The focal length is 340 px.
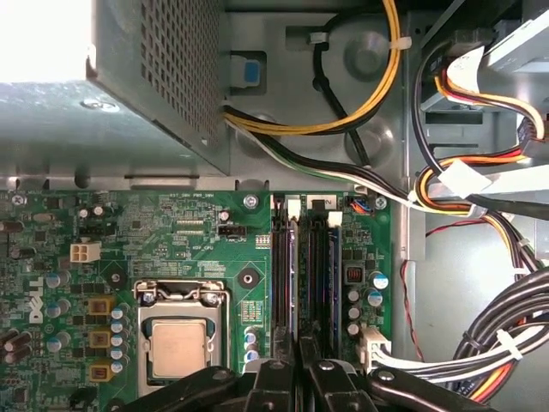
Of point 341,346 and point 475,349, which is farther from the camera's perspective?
point 341,346

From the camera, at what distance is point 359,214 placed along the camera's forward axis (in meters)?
0.191

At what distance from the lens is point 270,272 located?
0.625 ft

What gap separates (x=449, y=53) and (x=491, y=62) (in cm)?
1.6

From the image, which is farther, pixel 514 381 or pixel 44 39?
pixel 514 381

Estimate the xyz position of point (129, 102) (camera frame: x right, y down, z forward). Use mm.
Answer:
(-27, -20, 64)

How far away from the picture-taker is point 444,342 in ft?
0.672

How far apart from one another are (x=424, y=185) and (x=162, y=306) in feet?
0.496

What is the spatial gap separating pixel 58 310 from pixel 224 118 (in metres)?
0.139

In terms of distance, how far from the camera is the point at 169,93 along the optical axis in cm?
8.8

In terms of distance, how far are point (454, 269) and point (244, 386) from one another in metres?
0.160

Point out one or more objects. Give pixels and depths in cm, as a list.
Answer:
- processor socket (176, 344): 18.6 cm
- green motherboard (172, 233): 19.2 cm

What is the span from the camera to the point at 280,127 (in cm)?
17.0

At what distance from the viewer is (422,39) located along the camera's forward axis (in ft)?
0.634

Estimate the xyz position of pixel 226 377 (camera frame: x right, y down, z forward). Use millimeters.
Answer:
(-13, 48, 97)

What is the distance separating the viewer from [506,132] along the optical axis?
19.5 cm

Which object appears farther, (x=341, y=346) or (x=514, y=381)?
(x=514, y=381)

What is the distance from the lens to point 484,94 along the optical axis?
0.127 meters
